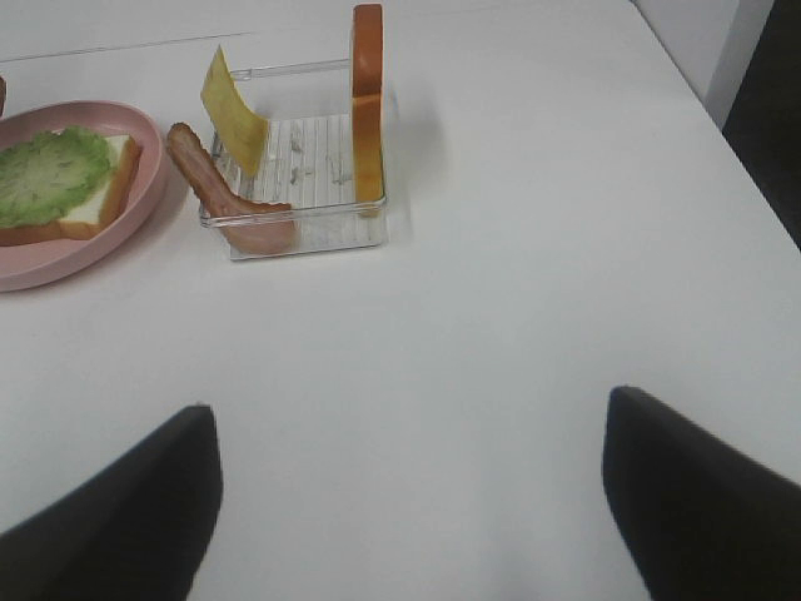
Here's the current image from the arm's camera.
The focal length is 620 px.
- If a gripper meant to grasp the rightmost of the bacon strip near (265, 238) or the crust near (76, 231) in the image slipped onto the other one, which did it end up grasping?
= the crust
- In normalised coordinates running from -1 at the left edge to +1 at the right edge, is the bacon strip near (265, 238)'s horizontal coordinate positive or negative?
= negative
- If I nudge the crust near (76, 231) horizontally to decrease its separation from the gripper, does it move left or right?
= right
